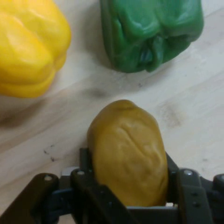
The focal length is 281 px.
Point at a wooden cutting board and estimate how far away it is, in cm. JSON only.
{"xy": [65, 126], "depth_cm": 22.9}
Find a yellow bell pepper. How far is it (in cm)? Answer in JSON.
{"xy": [7, 44], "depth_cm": 17.0}
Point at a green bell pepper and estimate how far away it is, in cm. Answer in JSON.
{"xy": [152, 30], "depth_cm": 17.9}
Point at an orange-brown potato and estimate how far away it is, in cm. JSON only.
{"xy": [128, 149], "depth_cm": 15.3}
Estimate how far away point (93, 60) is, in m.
0.237
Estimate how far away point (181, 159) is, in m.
0.223
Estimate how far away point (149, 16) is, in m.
0.178
